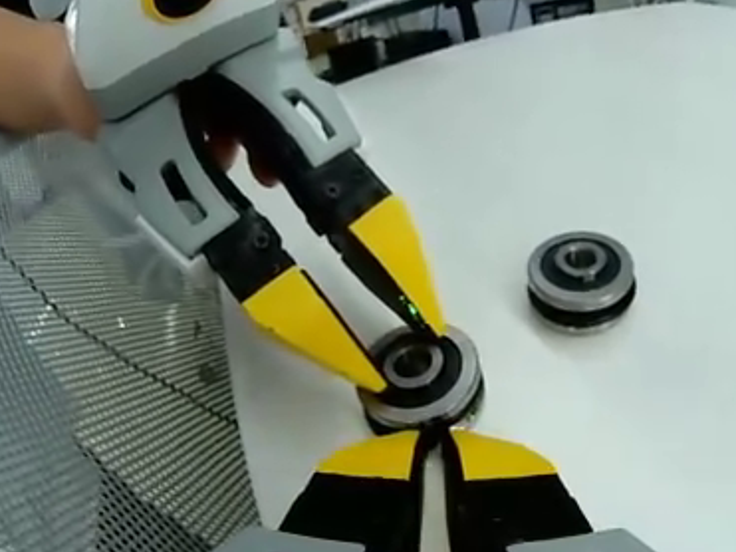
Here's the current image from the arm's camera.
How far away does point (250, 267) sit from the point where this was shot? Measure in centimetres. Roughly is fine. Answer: About 12 centimetres.
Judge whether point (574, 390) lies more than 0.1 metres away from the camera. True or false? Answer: True.
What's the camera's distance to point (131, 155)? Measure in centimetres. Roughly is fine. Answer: About 11 centimetres.
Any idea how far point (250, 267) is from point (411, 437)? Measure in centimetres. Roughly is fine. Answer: About 7 centimetres.
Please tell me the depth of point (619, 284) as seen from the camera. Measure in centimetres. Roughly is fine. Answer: About 13 centimetres.
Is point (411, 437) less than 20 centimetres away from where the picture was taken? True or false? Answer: True.
